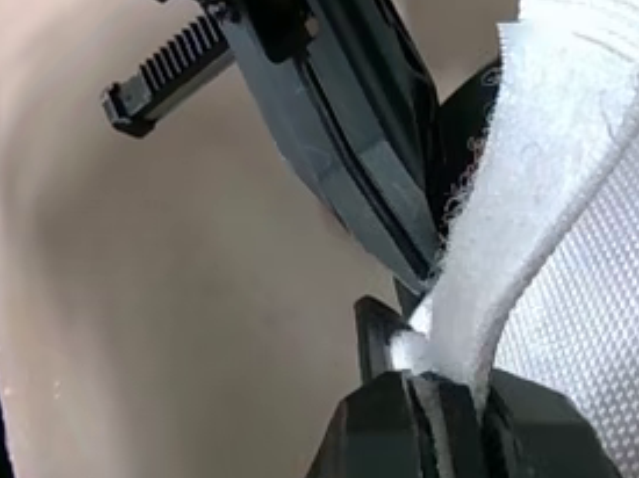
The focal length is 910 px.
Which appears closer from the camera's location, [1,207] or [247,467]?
[247,467]

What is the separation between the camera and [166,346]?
0.25 metres

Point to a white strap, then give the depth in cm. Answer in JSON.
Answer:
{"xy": [563, 75], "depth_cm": 8.0}

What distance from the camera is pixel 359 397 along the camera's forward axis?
0.261 ft

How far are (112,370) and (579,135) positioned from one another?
20.6cm

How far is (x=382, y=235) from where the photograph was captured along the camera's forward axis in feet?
0.56

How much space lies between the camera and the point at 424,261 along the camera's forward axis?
0.17 m

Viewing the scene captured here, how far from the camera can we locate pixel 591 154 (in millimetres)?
77

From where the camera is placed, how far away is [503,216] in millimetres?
84

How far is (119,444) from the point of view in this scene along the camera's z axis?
0.24 m

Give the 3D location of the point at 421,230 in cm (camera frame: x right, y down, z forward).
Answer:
(1.9, -0.1, 16.8)

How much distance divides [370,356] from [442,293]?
0.03 meters

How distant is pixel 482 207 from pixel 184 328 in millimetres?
173

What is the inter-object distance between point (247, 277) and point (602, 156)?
0.17 metres

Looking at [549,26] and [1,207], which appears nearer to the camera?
[549,26]

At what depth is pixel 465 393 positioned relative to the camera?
0.273 ft

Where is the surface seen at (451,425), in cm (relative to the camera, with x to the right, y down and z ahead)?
(1.1, 1.6, 7.6)
